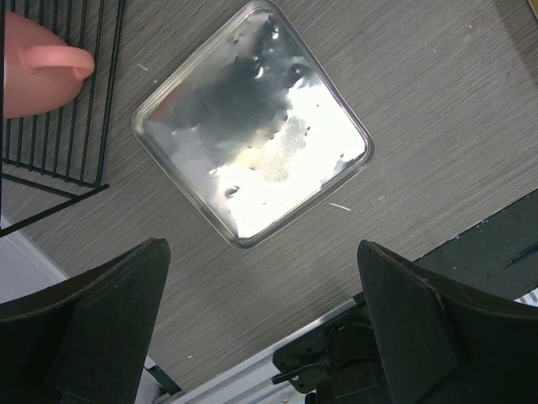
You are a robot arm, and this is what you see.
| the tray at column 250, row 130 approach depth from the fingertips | 7.3 inches |
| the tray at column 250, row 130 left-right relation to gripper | left |
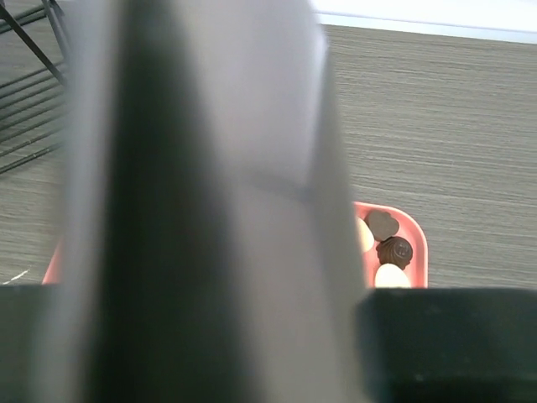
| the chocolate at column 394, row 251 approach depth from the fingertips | 2.2 inches |
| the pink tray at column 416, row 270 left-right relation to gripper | right |
